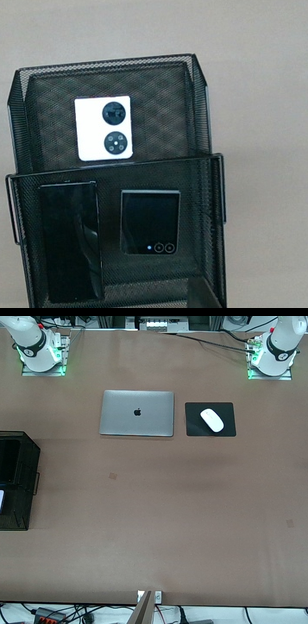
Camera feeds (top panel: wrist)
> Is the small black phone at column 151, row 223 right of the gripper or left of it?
It's right for the small black phone at column 151, row 223.
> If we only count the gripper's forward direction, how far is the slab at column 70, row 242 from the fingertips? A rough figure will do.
10 in.
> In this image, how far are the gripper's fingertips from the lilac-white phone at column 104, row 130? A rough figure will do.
The lilac-white phone at column 104, row 130 is 12 in away.
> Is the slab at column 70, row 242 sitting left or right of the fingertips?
Left.
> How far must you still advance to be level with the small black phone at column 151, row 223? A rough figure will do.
10 in.
